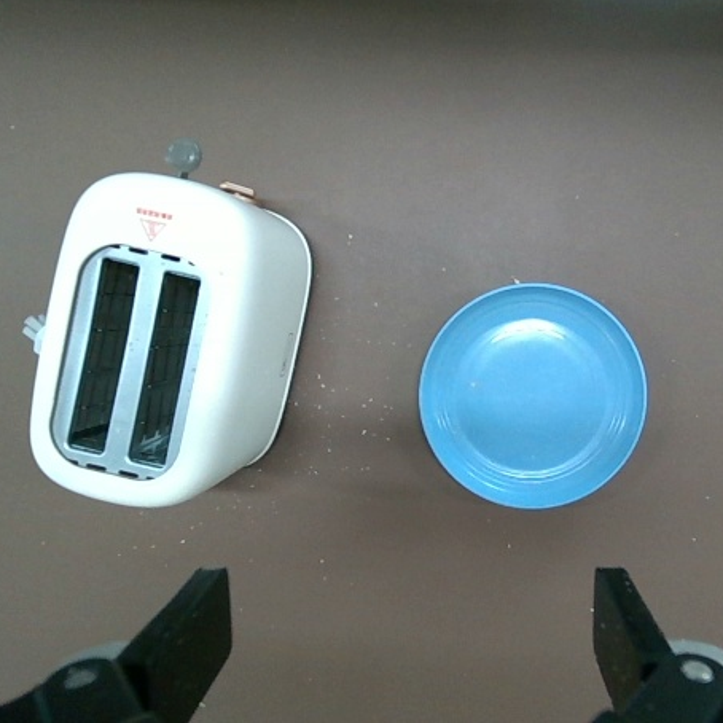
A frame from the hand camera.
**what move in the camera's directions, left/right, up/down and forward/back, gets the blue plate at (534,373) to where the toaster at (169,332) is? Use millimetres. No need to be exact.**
Left 271 mm; up 34 mm; back 126 mm

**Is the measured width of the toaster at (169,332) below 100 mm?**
No

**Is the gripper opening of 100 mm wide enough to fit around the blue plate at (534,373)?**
No

